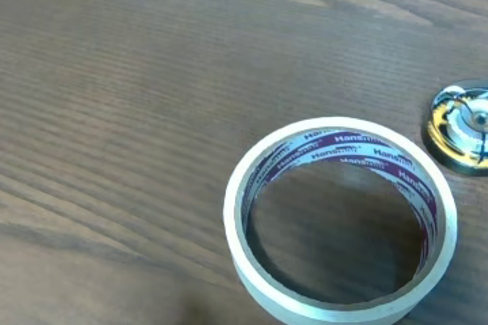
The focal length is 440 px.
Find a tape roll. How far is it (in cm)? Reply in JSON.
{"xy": [351, 140], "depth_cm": 19.6}
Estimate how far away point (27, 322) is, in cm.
18.8
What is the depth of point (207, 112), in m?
0.234
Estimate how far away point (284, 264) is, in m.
0.190
